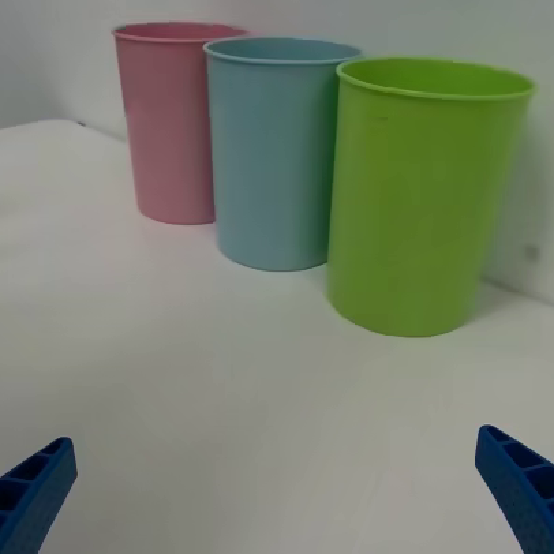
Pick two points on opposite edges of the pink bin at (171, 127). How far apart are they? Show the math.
Real span ≈ 27.0 cm
Opposite edges: (180, 22), (180, 224)
Span in pixels = 224 - 22 = 202 px
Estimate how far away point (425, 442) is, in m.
0.397
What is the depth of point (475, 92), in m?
0.494
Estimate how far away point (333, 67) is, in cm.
48.8
